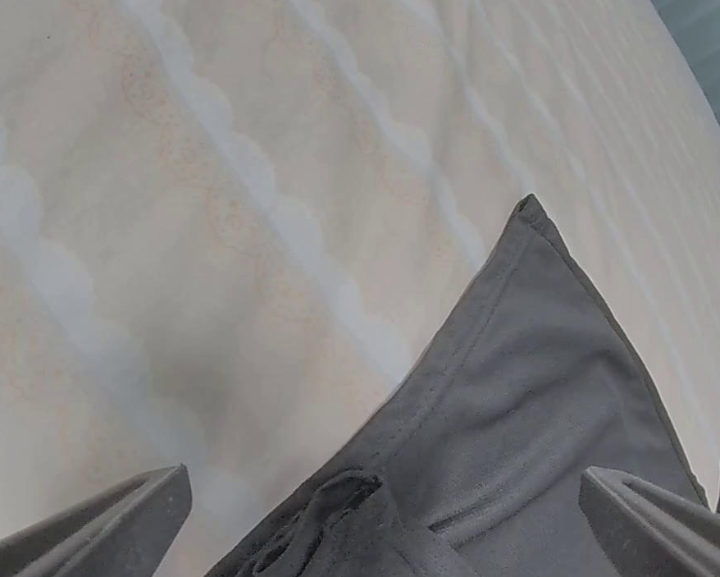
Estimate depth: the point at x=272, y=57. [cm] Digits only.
16.9
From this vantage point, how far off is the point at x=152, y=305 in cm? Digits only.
12.5
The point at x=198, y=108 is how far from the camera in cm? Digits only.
14.7
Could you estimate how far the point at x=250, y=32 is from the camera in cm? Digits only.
16.6
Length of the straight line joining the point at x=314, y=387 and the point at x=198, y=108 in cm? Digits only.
11.1
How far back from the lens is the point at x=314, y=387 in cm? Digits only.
14.8
